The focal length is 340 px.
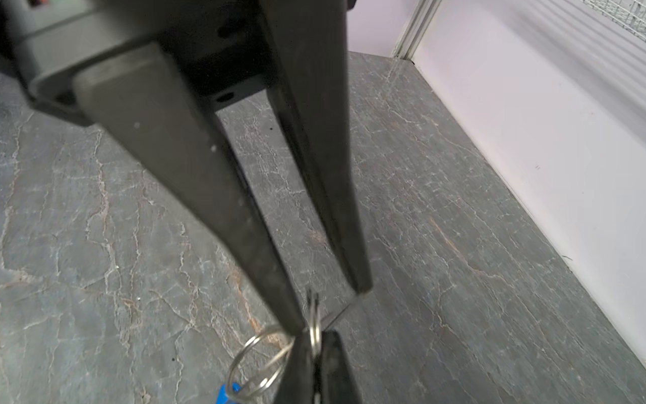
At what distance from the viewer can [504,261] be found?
46.0cm

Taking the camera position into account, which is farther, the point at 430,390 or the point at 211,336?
the point at 430,390

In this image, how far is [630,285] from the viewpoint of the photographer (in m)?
0.465

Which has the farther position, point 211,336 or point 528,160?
point 528,160

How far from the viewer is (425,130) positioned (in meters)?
0.595

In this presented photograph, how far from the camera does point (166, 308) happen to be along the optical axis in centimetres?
29.1

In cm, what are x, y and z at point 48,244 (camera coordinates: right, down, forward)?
(-23.2, 3.2, 28.7)

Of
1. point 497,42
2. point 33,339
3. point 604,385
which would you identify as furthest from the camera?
point 497,42

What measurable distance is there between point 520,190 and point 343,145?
57.9 centimetres

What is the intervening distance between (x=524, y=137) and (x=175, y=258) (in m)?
0.558

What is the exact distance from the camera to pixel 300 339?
0.093m

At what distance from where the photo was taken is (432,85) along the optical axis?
2.402 ft

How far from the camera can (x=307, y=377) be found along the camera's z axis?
8.0 centimetres

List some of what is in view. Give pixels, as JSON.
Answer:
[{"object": "silver ring", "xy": [313, 322]}]

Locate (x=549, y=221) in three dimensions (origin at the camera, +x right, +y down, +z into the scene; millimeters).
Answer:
(348, 24, 539)

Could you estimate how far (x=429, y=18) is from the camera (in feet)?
2.395

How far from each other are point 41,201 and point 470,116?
663 millimetres

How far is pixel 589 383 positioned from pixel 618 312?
137 mm
